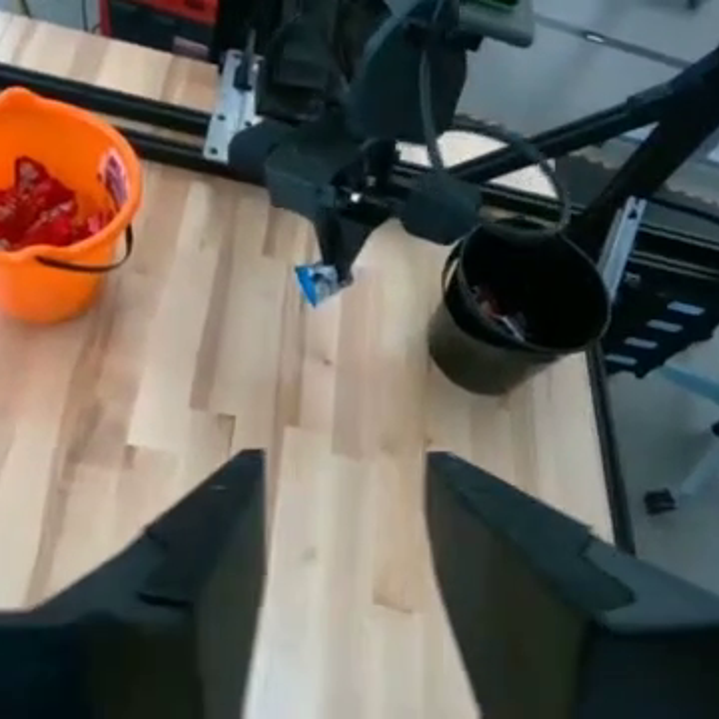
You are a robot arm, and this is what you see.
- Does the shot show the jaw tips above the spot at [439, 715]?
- Yes.
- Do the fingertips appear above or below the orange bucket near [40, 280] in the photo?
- Below.
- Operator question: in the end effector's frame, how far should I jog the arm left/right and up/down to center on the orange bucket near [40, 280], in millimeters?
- Left 200 mm and down 51 mm.
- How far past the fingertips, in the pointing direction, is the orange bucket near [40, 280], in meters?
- ~0.386 m.
